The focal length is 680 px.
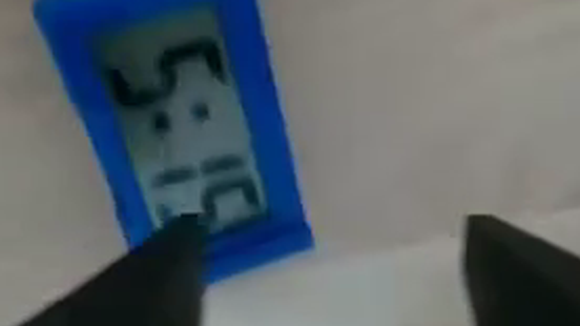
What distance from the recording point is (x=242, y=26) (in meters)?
0.108

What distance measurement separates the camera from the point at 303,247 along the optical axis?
0.436 ft

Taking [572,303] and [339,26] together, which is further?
[339,26]

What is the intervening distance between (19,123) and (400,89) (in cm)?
7.2

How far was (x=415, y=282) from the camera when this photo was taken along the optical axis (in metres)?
0.162

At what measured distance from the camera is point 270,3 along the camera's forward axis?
120 millimetres

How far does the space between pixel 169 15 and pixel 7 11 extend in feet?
0.091

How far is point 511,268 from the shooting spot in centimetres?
9.0

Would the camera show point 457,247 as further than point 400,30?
Yes

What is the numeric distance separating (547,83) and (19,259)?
4.46 inches

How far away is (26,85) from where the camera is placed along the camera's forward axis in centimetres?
11.5

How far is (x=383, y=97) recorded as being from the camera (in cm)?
13.6

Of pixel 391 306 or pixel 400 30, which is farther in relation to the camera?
pixel 391 306

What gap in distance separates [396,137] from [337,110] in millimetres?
15

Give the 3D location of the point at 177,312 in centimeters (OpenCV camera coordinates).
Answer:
(-1.4, 1.9, 8.6)

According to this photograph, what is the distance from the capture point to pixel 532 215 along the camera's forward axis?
0.162 m

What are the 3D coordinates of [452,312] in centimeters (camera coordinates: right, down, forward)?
(4.0, 3.6, 17.0)

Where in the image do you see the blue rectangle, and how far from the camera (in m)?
(171,102), 0.110 m
